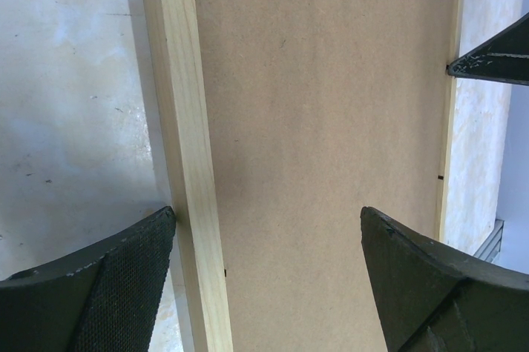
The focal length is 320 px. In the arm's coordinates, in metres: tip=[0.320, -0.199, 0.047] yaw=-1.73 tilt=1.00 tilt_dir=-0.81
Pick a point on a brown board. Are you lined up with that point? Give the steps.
Brown board: at (323, 66)
Going straight down, the gripper lands at: (232, 205)
Error right in the image ≈ 0.070 m
Error up in the image ≈ 0.080 m
Image right, in the arm's axes = (cos(yaw), sin(yaw)) = (cos(-1.73), sin(-1.73)) = (-0.159, -0.987)
Image up, in the arm's axes = (-sin(yaw), cos(yaw)) = (0.987, -0.159)
Move = error right × image right + error up × image up = 0.070 × (-0.159, -0.987) + 0.080 × (0.987, -0.159) = (0.068, -0.082) m
New position = tip + move = (0.320, -0.199) + (0.068, -0.082) = (0.388, -0.281) m
Distance to move = √(0.068² + (-0.082)²) = 0.107 m
Lined up (within 0.02 m)? 0.107 ≥ 0.02, so no
